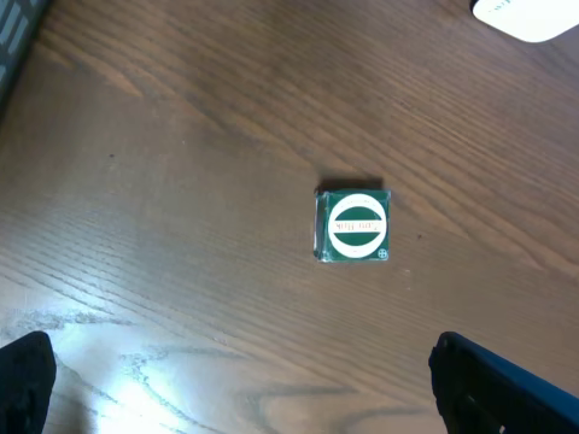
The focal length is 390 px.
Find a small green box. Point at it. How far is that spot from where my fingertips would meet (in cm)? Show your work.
Where the fingertips would meet: pixel (234, 356), depth ≈ 9.5 cm
Small green box: pixel (352, 210), depth ≈ 34.2 cm
Ahead = object depth − fingertip depth = 34.2 − 9.5 = 24.7 cm
Right of the fingertips ≈ 10.0 cm
Down from the fingertips ≈ -4.0 cm
Straight-line distance = √(ahead² + right² + down²) = √(24.7² + 10.0² + (-4.0)²) = 26.9 cm
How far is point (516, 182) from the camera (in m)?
0.400
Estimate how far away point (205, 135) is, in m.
0.341
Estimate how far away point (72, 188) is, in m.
0.325
